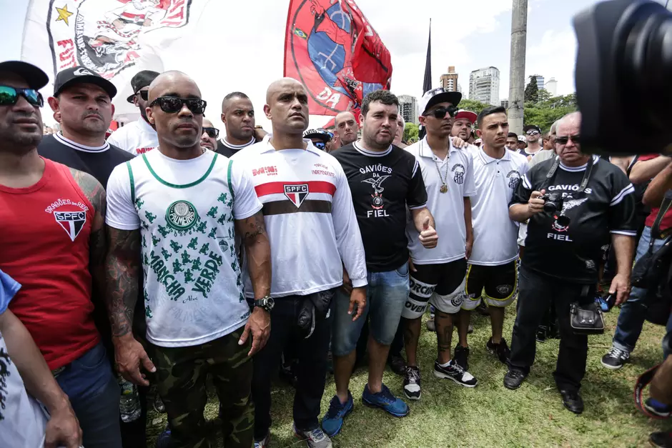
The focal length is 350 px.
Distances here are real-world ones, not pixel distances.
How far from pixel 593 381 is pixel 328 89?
230 inches

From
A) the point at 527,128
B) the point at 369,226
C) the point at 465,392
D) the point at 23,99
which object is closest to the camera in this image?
the point at 23,99

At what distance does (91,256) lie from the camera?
1854 mm

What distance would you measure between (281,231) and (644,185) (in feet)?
14.7

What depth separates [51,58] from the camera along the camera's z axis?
18.5 ft

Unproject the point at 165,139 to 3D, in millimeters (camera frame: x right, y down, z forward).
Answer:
(-915, -453, 1898)

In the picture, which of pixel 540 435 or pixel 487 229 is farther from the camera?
pixel 487 229

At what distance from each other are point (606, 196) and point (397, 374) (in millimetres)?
2469

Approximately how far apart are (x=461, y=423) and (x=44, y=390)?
280 centimetres

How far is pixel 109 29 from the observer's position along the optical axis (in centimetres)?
599

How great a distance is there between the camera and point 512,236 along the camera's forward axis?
358 centimetres

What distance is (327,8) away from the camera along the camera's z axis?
6.75 m

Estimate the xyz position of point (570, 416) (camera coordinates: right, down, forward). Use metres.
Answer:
(1.97, 1.61, 2.97)

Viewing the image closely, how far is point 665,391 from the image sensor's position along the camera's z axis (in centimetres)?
118

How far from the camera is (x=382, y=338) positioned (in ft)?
9.76

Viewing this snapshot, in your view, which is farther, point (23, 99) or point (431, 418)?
point (431, 418)

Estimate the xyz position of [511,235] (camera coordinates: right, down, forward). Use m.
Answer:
(1.77, 0.12, 3.57)

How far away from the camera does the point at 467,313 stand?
3.62 meters

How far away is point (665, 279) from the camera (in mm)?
1696

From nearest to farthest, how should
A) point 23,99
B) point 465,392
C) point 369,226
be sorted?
point 23,99
point 369,226
point 465,392

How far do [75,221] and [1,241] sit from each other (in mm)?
273

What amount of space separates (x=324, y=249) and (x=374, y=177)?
78 cm

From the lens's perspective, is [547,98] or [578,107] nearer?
[578,107]
